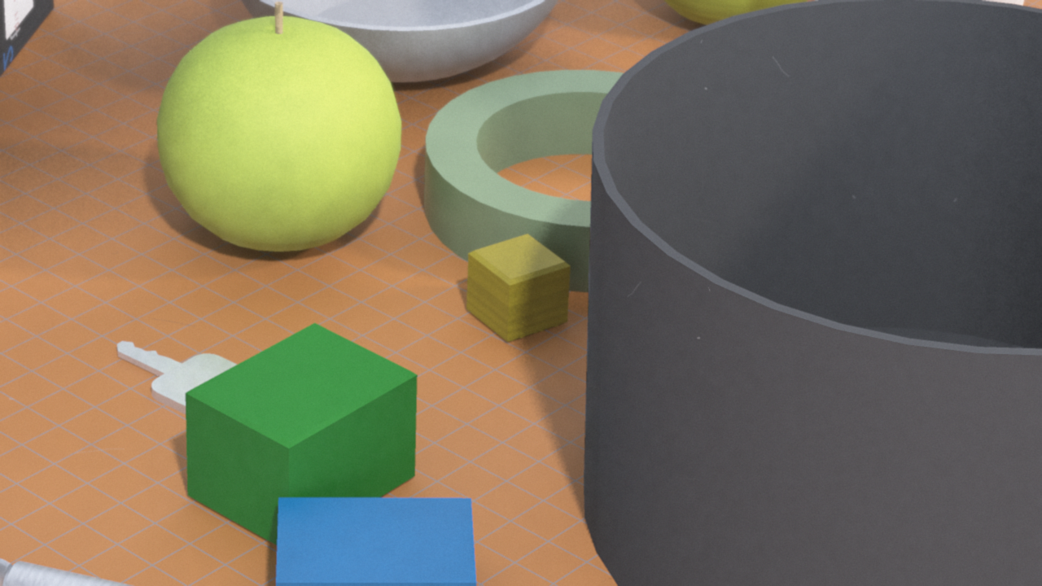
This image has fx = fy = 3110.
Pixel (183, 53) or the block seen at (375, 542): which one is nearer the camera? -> The block seen at (375, 542).
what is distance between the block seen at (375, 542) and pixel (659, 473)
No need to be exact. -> Around 8 cm.
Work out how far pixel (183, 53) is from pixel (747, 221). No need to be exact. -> Around 27 cm.
